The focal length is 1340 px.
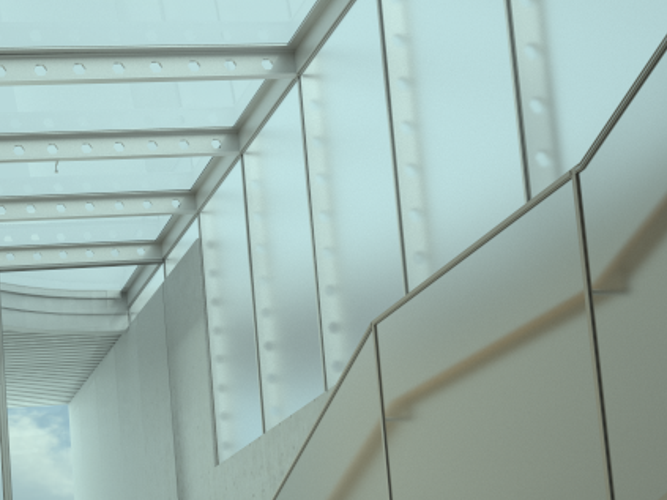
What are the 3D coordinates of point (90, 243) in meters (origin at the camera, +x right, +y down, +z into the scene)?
(-2.77, -0.06, 15.43)

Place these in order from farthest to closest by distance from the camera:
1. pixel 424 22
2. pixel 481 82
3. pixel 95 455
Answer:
pixel 95 455 > pixel 424 22 > pixel 481 82

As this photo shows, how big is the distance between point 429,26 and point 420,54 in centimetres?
20

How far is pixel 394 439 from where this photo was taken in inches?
194

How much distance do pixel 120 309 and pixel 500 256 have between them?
1159cm

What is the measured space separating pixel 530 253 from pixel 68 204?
33.8ft

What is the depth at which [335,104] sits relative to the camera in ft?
33.8

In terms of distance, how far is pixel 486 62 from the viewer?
796cm

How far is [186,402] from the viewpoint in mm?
14514

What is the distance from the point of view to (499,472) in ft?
13.5

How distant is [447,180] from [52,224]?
23.6 feet

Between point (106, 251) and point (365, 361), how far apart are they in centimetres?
1067

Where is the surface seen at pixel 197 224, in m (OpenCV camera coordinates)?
(-1.41, -0.24, 14.18)

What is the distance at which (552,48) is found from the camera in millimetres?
7247

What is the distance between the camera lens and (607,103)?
6714 mm

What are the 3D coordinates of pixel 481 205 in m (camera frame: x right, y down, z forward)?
(0.84, -0.22, 7.94)

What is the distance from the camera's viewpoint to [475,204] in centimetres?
802

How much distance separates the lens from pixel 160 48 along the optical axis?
10710mm

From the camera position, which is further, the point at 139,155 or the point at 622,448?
the point at 139,155

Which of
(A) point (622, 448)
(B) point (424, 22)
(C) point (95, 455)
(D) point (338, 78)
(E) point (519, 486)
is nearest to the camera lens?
(A) point (622, 448)

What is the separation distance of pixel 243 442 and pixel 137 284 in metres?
3.62

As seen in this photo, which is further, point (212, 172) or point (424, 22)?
point (212, 172)

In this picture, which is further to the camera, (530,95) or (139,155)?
(139,155)
